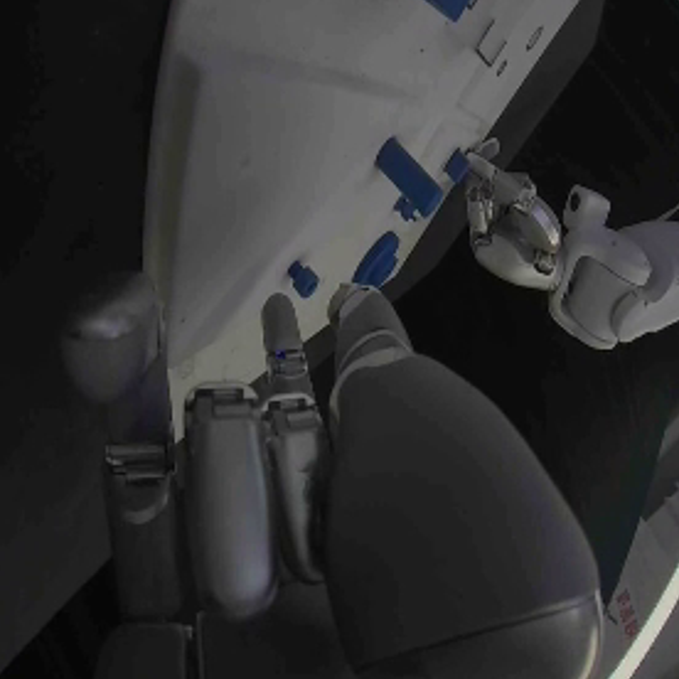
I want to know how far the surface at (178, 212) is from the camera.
About 0.099 metres
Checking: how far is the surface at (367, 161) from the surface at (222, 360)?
About 0.141 metres
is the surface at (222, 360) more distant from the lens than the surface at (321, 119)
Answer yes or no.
Yes
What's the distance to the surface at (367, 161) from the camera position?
About 0.176 metres
